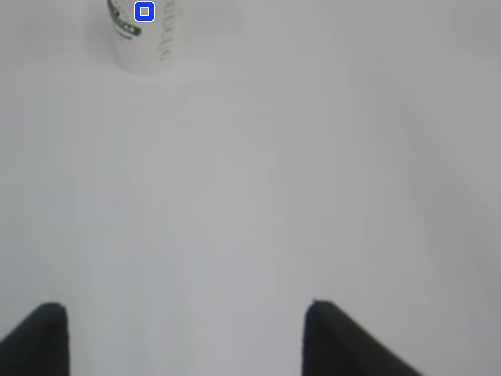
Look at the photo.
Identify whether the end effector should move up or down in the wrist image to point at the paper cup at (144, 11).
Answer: Up.
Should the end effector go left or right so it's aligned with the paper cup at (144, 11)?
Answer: Left.
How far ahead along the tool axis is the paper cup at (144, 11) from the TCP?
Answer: 40.2 cm.
